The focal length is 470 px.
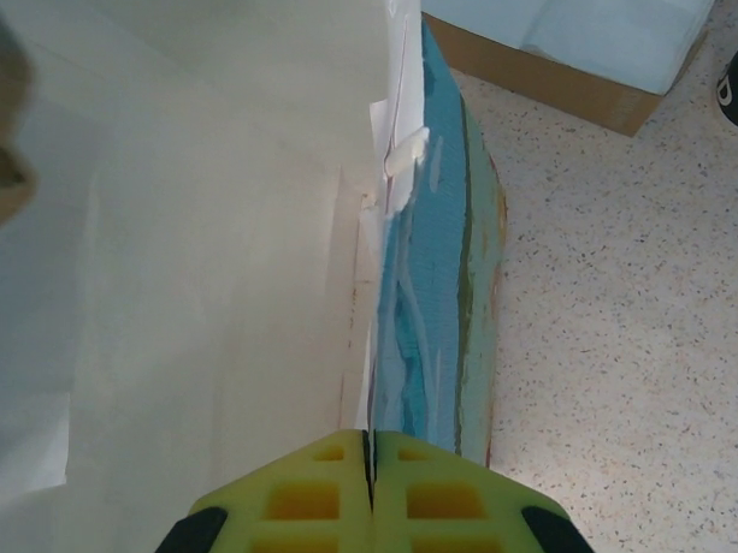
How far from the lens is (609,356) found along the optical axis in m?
0.343

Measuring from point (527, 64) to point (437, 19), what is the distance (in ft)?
0.251

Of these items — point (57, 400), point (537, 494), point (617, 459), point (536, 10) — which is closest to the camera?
point (537, 494)

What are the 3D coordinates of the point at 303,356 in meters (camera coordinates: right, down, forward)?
(-0.045, 0.055, 0.326)

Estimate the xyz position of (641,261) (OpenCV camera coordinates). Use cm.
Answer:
(20.3, -1.1, 35.0)

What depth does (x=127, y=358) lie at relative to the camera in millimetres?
256

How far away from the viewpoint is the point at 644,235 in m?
0.353

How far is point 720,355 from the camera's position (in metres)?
0.330

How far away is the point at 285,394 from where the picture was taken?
1.036 feet

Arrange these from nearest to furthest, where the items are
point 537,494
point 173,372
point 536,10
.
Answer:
point 537,494 < point 173,372 < point 536,10

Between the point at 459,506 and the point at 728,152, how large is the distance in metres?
0.402

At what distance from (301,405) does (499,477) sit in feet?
0.871

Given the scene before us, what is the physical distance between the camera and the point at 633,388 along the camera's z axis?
336 mm

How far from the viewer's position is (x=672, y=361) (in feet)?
1.099

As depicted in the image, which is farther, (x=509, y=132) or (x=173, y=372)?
(x=509, y=132)

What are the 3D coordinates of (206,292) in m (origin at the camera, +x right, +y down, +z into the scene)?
(-0.099, 0.010, 0.286)

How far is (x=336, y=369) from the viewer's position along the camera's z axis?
1.112 ft

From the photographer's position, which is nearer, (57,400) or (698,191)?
(57,400)

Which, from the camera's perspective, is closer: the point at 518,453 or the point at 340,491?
the point at 340,491

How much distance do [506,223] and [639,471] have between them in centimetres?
20.0

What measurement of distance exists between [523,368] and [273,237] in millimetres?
206

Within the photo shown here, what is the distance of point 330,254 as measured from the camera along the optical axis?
34.0 cm

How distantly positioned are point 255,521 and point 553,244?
1.137 ft
